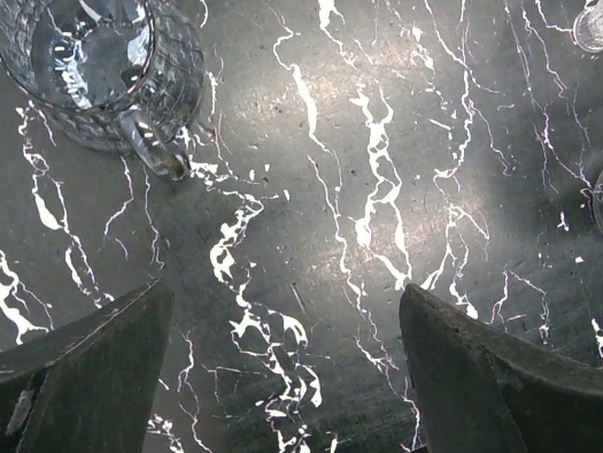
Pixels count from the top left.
Input: How far does the camera sit from point column 60, row 322?
Output: Roughly 317 mm.
Input: delta depth point column 256, row 184 vs point column 121, row 437?
Output: Roughly 220 mm.
Input: What's the distance from my viewpoint to point column 176, row 106?
Output: Roughly 274 mm.
Input: What's the distance between point column 182, row 317 and point column 60, row 322?
Output: Roughly 87 mm.
